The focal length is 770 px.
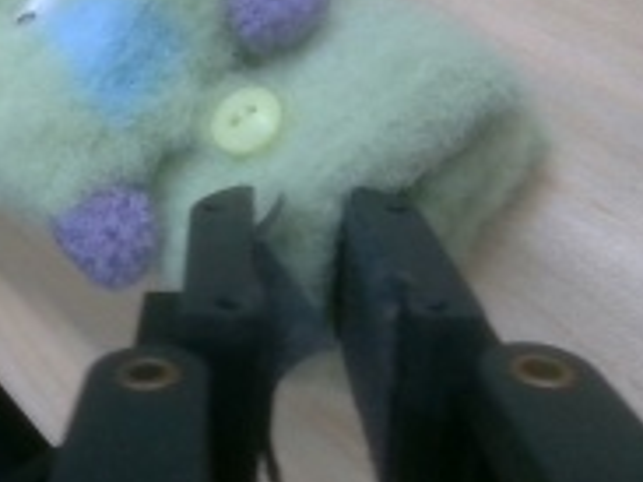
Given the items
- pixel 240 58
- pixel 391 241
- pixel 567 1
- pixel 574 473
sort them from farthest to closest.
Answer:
pixel 567 1, pixel 240 58, pixel 391 241, pixel 574 473

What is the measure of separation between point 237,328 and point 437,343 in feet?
0.06

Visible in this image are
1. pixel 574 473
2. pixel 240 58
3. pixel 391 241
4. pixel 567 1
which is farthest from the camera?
pixel 567 1

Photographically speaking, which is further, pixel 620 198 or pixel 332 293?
pixel 620 198

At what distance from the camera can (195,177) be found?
4.20 inches

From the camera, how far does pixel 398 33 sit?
0.349 feet

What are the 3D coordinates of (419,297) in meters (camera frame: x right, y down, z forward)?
(0.009, 0.005, 0.076)

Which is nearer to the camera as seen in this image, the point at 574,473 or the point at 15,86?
the point at 574,473

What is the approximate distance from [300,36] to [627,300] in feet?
0.22

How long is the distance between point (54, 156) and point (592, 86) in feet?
0.31

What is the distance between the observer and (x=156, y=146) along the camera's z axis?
107mm

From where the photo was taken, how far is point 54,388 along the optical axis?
0.478 ft

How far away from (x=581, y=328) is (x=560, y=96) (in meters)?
0.04

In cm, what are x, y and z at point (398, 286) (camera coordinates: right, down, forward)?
(0.7, 0.4, 7.8)

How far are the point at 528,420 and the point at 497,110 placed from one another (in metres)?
0.05

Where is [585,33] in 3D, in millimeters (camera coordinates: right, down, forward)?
(49, -39, 147)

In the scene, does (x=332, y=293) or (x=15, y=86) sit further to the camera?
(x=15, y=86)

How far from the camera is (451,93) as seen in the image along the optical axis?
0.307 feet

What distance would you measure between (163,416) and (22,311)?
0.341ft

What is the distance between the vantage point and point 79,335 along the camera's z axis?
0.486ft

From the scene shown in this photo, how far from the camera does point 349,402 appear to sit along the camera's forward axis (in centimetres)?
13.3

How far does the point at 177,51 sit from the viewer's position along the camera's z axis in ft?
0.40

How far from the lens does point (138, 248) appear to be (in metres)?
0.10
